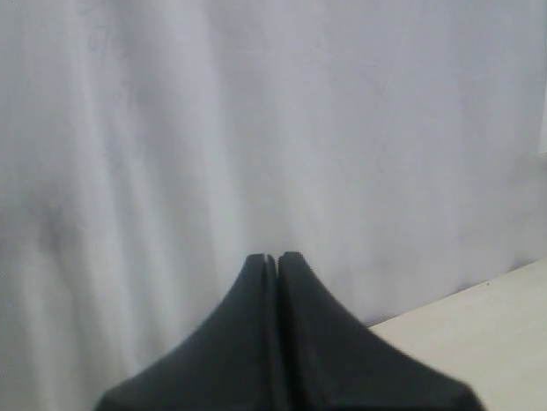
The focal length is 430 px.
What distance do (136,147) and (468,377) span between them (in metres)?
0.592

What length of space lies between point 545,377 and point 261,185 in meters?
0.500

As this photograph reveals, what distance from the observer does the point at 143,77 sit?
1.952 ft

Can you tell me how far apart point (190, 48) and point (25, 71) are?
21.1 cm

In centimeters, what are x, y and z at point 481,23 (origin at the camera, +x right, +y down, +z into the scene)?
(38.0, -33.3, 78.8)

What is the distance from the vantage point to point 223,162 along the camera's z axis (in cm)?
67.0

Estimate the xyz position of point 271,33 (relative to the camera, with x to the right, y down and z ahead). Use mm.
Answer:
(-3, -260, 648)

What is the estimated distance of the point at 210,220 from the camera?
68.4 cm

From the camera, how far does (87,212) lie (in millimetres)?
586

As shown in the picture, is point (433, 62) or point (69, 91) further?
point (433, 62)

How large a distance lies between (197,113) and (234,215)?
17.2cm

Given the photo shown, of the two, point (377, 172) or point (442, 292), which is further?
point (442, 292)

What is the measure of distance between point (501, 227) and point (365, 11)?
1.784 ft

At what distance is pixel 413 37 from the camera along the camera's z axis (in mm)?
741

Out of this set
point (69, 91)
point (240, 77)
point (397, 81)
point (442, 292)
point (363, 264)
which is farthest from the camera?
point (442, 292)

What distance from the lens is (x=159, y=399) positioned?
0.177 feet

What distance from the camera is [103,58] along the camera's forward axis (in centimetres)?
56.6

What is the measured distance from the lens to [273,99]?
675mm

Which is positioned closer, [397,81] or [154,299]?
[154,299]

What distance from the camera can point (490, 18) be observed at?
0.792m

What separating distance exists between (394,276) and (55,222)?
1.968ft

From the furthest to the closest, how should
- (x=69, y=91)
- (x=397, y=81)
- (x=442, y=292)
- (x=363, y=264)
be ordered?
(x=442, y=292) > (x=363, y=264) > (x=397, y=81) > (x=69, y=91)

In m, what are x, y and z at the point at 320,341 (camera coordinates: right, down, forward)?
(0.008, 0.022, 0.073)
